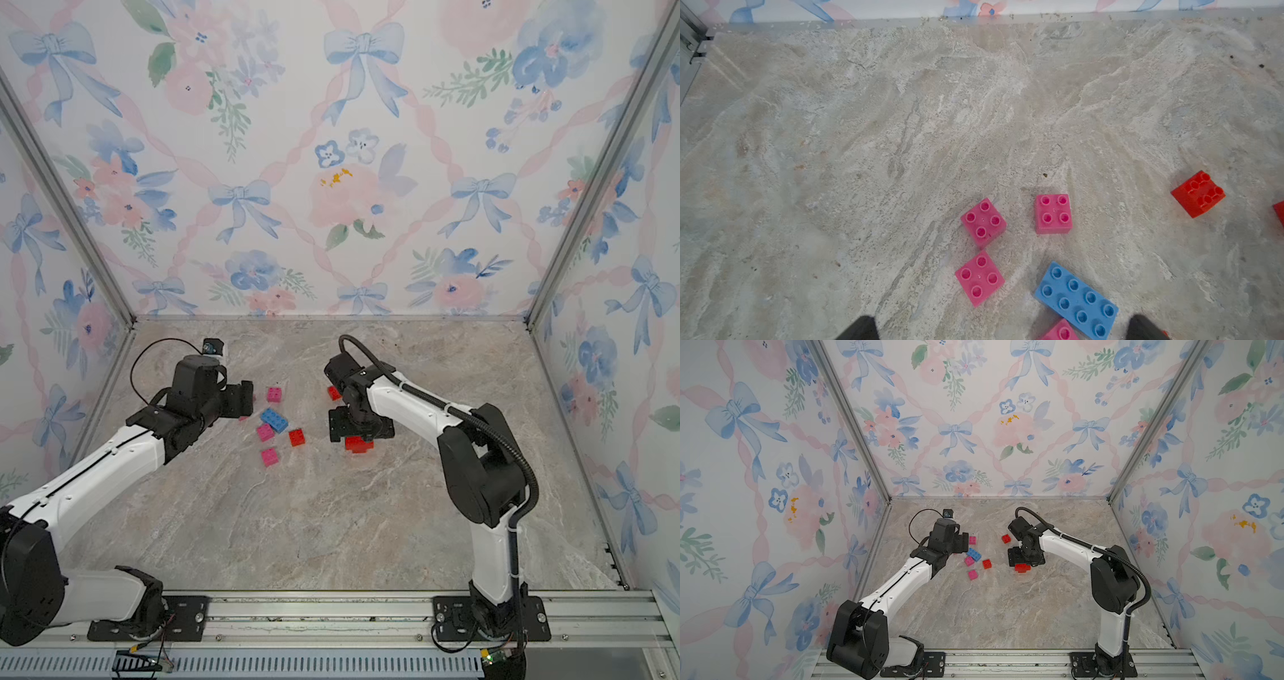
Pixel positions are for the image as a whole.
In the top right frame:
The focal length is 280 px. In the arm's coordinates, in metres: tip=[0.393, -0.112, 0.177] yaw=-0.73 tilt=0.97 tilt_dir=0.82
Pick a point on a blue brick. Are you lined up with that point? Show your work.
Blue brick: at (1078, 303)
Going straight down, the gripper lands at: (998, 328)
Offset right in the image ≈ 0.066 m
Offset up in the image ≈ 0.016 m
Image right, in the arm's axes = (cos(yaw), sin(yaw)) = (cos(-0.73), sin(-0.73)) = (0.745, -0.667)
Image up, in the arm's axes = (-sin(yaw), cos(yaw)) = (0.667, 0.745)
Move = offset right × image right + offset up × image up = 0.066 × (0.745, -0.667) + 0.016 × (0.667, 0.745) = (0.060, -0.032) m
Goal = tip + move = (0.393, -0.112) + (0.060, -0.032) = (0.453, -0.144) m
Length of the move = √(0.060² + (-0.032)²) = 0.068 m
Lined up (within 0.02 m)? 0.068 ≥ 0.02, so no
